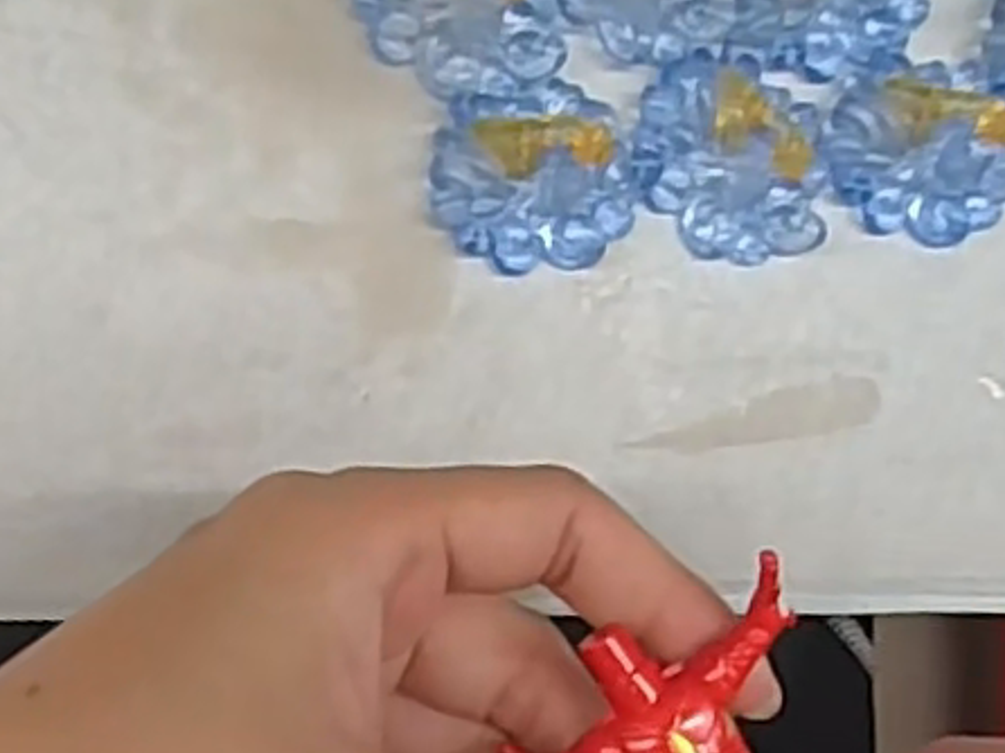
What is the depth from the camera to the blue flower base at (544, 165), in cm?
22.3
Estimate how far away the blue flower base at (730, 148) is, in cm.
22.8
